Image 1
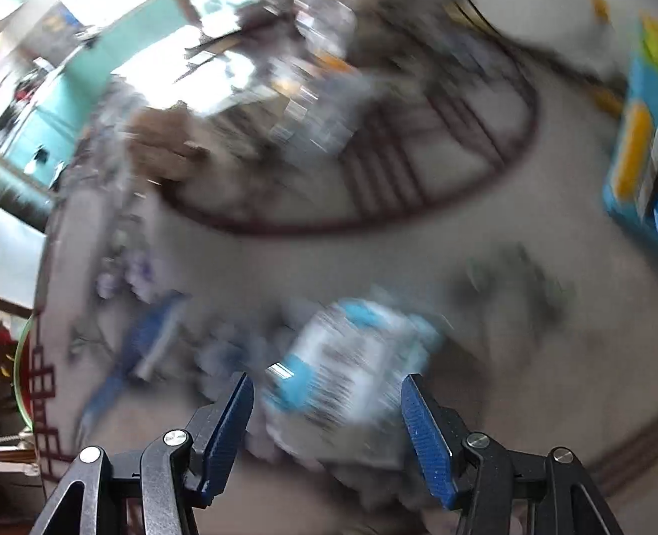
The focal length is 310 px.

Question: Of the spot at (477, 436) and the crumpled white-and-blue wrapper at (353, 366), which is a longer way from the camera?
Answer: the crumpled white-and-blue wrapper at (353, 366)

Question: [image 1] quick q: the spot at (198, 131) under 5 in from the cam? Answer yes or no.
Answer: no

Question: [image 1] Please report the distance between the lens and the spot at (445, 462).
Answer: 2.5 in

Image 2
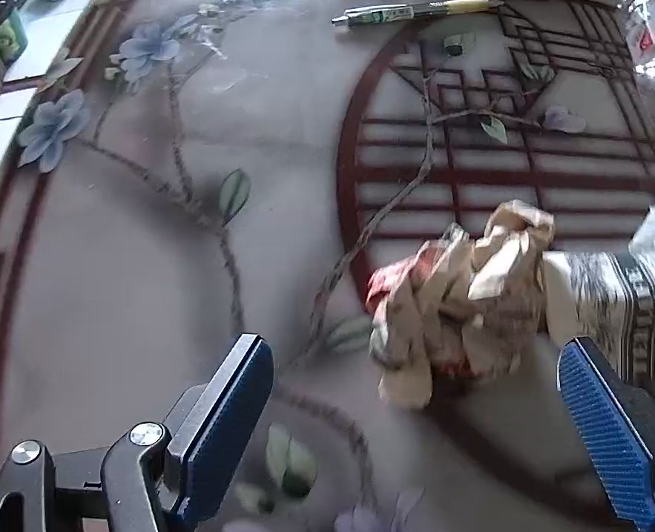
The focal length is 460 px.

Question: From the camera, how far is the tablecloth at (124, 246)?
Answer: 8.9 in

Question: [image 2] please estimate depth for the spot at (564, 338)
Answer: 6.8 in

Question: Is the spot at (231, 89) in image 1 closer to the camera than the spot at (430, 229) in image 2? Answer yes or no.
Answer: no

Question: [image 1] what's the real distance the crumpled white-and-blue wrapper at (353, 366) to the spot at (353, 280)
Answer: 2.4 in

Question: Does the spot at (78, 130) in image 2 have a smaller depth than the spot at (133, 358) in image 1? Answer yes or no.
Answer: no

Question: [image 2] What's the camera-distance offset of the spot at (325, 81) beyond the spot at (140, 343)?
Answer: 2.5 in

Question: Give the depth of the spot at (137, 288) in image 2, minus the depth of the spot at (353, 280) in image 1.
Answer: 1.1 in

